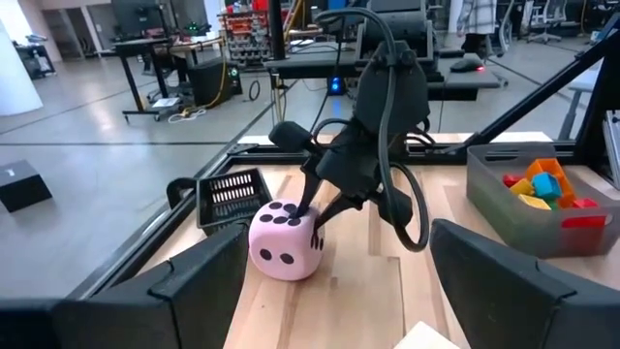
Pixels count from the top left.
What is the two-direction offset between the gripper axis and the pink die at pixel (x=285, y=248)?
Go 4.4 cm left and 15.3 cm down.
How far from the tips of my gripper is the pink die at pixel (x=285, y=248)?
27.8 cm, roughly.
